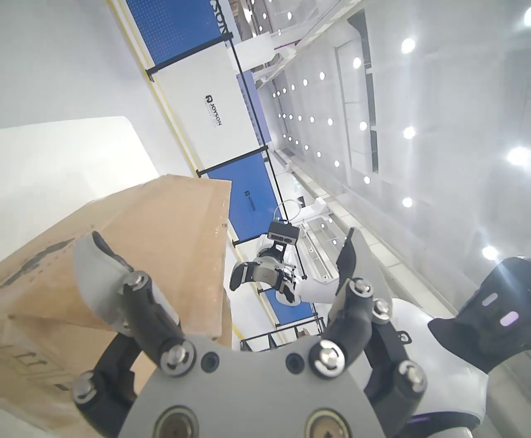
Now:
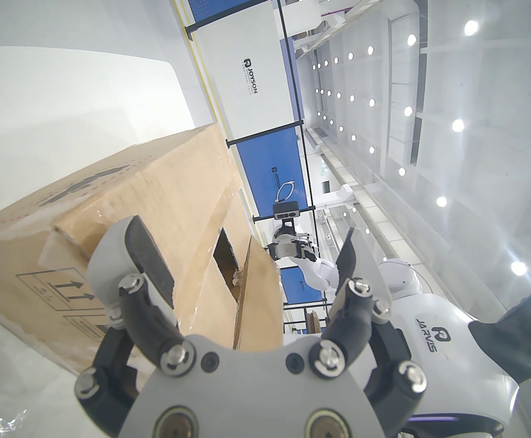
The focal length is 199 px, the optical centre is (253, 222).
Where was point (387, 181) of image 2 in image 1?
[355, 190]
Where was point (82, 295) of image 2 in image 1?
[37, 361]
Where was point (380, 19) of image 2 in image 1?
[327, 47]
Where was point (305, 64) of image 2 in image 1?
[266, 93]
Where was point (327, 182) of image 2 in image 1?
[301, 198]
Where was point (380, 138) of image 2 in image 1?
[342, 152]
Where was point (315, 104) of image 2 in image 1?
[280, 128]
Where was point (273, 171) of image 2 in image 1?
[246, 195]
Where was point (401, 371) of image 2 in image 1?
on the gripper
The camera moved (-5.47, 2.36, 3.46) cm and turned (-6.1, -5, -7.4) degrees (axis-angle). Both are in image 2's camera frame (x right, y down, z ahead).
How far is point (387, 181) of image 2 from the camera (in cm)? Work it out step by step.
Match in image 1: (355, 190)
Lens distortion: small
Corrected for the turn = (355, 190) rotated by (6.1, 5, 7.4) degrees = (385, 181)
Parallax in x = 385 - 387 = -2 px, too small to triangulate
Estimated depth ~ 532.1 cm
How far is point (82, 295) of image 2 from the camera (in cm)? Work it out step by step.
Match in image 1: (37, 361)
Lens distortion: too large to triangulate
Estimated depth ~ 10.8 cm
